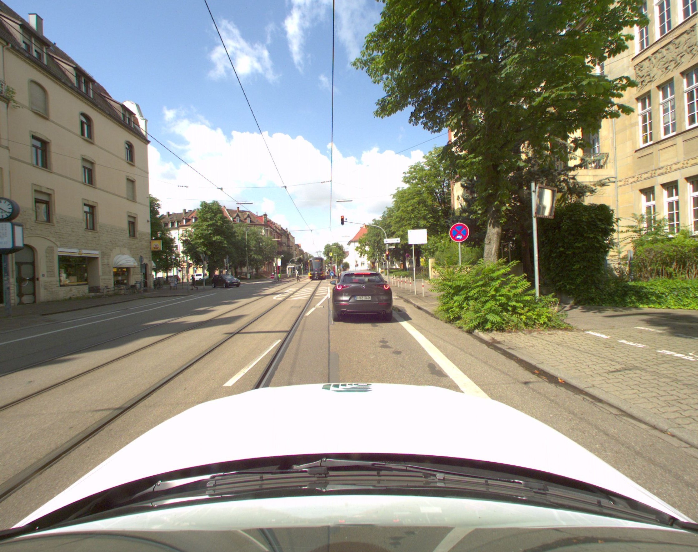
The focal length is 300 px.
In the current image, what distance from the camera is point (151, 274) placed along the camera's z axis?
101ft

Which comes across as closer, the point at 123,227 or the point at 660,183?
the point at 660,183

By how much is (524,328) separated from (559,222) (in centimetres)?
472

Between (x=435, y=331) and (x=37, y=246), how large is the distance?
24.5 meters

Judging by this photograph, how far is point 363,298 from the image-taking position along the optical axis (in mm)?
8726

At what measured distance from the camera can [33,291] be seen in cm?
1850

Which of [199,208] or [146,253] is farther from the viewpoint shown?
[199,208]

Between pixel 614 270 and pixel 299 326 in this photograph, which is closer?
pixel 299 326

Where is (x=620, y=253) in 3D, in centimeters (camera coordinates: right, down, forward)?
(1206, -101, 1374)

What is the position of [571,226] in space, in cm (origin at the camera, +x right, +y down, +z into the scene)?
(671, -149, 926)

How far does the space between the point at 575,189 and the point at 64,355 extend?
59.7 ft

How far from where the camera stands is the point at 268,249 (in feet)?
240

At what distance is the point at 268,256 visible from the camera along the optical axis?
253 feet

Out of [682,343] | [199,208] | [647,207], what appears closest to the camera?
[682,343]

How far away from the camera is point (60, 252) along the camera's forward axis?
20.1 m

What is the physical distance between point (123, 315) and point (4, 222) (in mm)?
6152

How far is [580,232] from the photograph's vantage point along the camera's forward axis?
9.28 meters

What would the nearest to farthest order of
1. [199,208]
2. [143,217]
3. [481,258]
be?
[481,258] → [143,217] → [199,208]

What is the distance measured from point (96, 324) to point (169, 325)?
393 centimetres

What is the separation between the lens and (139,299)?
22.1 meters

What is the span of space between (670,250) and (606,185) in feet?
11.3

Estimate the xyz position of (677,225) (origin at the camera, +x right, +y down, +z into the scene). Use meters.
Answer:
(13.29, -2.03, 12.54)

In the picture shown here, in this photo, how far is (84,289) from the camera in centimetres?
2200
